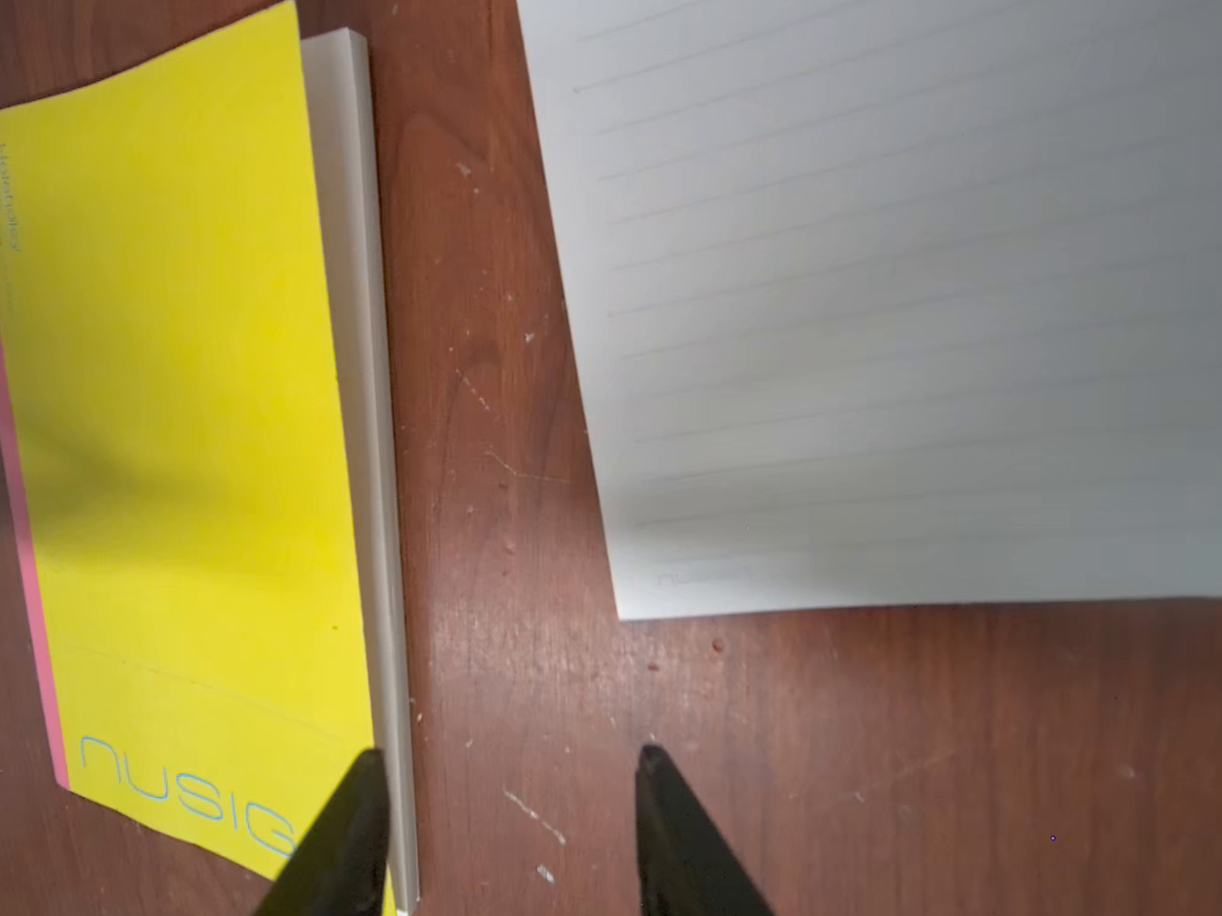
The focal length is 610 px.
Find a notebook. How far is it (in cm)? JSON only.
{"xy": [168, 196], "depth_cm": 15.8}
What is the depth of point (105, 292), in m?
0.173
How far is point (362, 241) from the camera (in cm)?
13.8
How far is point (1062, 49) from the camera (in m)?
0.092
